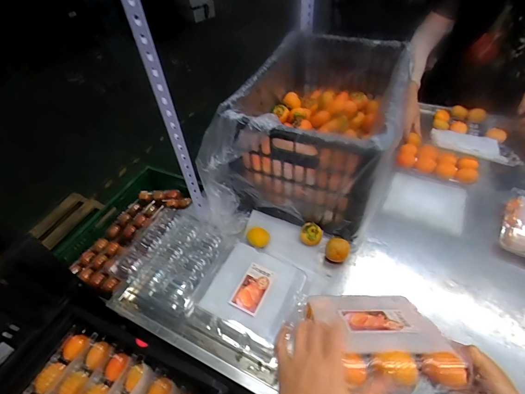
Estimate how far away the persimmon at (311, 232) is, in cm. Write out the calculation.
Edges: (311, 222), (311, 246)
Actual size: about 5.9 cm
Apparent size = 246 - 222 = 24 px
Focal length: about 300 px
Depth = focal length * actual size / apparent size = 300 * 5.9 / 24 = 73.8 cm
